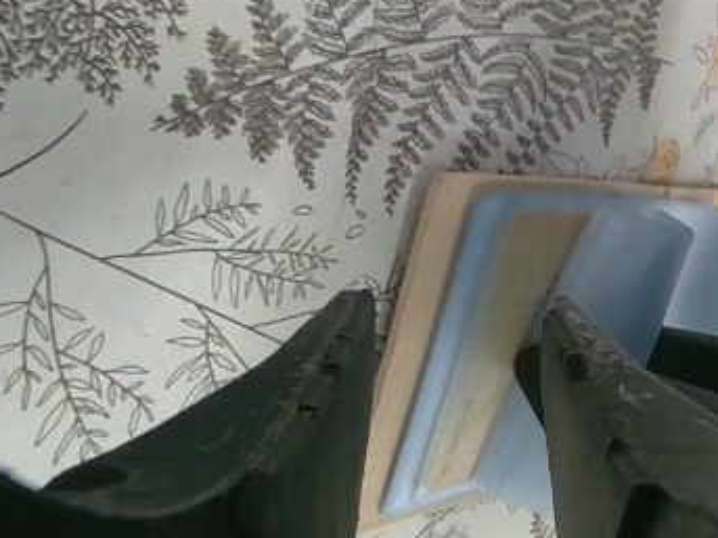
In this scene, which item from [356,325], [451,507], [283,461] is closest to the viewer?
[283,461]

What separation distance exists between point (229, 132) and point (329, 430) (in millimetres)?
98

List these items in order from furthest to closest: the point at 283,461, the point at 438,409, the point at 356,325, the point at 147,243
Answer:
the point at 438,409, the point at 147,243, the point at 356,325, the point at 283,461

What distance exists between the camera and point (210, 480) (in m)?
0.076

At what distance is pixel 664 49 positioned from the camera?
0.258m

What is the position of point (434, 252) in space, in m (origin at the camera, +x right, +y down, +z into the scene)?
(0.020, -0.004, 0.228)

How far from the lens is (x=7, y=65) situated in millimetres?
153

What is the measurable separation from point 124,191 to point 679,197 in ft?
0.614

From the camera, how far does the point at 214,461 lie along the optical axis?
0.268 feet

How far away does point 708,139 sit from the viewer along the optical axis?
11.52 inches

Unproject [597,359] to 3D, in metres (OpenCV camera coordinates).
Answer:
(0.029, 0.011, 0.108)

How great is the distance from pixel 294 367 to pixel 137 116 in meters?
0.080

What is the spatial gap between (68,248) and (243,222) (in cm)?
3.6

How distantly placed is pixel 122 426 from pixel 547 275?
4.66 inches

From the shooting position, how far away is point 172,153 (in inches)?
6.96

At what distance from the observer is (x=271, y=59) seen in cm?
18.1

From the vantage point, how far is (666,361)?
258 mm

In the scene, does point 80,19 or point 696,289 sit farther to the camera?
point 696,289

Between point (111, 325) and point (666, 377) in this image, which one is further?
point (666, 377)

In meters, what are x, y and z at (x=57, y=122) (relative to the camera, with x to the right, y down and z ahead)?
(-0.052, -0.026, 0.162)

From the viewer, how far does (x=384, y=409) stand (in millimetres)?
243

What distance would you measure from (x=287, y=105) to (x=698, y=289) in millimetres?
170
